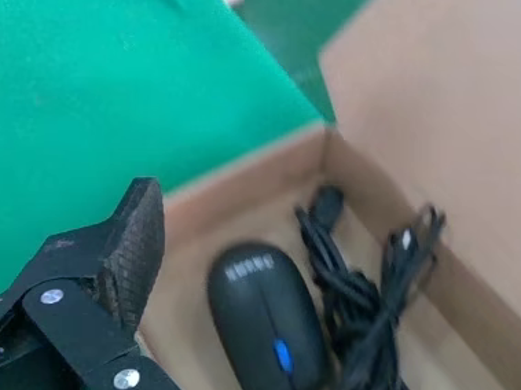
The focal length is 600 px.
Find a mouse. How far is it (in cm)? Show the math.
Position in the image: (264, 319)
Endpoints: (222, 342), (312, 304)
Span in the image = sqrt((312 - 222)**2 + (342 - 304)**2) = 98 px
Real span ~ 5.7 cm
Distance from the camera = focal length * real span / span in the image = 600 * 5.7 / 98 = 34.9 cm
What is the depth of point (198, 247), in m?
0.413
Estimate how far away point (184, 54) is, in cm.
53.4
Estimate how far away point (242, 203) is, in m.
0.419
